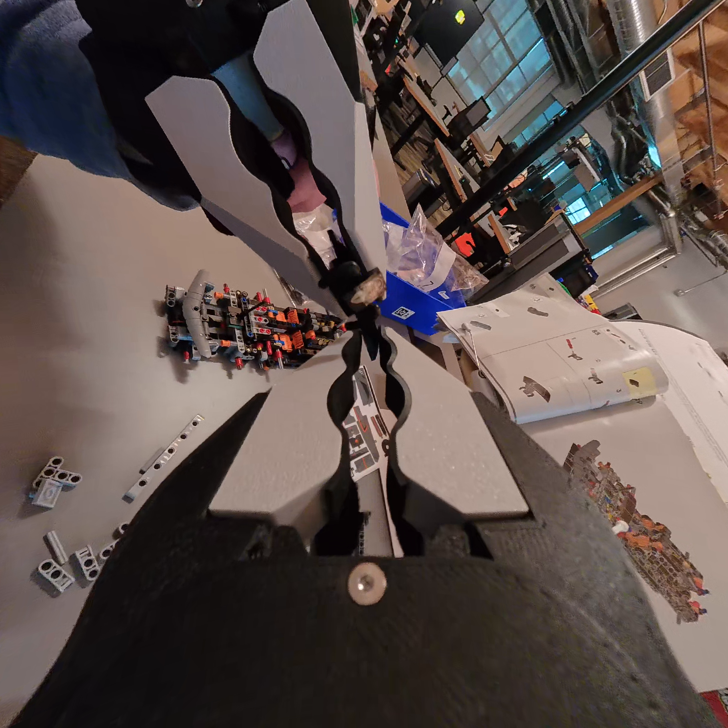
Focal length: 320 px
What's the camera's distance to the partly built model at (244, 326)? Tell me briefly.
Roughly 37.7 centimetres.
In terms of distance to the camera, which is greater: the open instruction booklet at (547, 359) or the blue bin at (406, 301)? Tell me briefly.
Probably the blue bin.
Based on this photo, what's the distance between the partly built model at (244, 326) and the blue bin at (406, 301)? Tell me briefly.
roughly 33.0 centimetres
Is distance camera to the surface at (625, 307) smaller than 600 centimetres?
Yes
